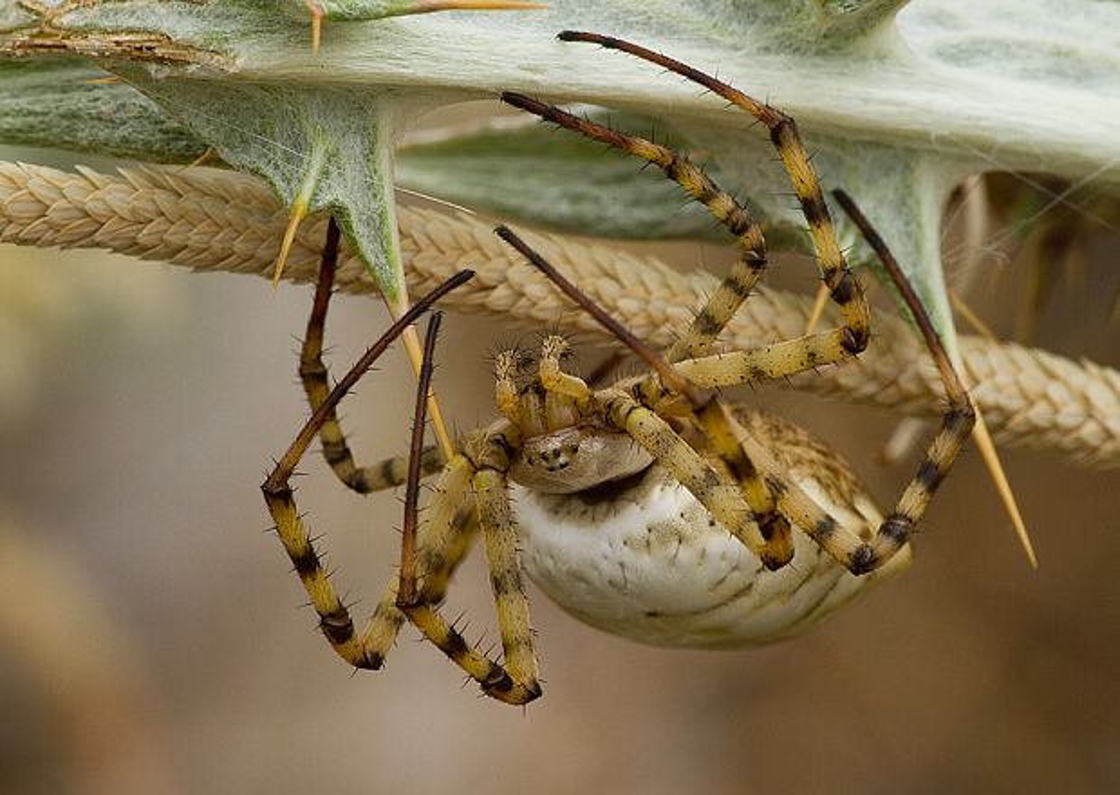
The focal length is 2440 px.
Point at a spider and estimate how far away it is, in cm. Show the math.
Position in the image: (633, 461)
Edge pixels: (302, 580), (942, 353)
Apparent size = √((942 - 302)² + (580 - 353)²) = 679 px
Actual size ≈ 2.7 cm
Distance = focal length × actual size / apparent size = 2440 × 2.7 / 679 = 9.7 cm
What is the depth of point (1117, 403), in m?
0.094
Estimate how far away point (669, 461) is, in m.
0.098
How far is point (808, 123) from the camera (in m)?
0.090
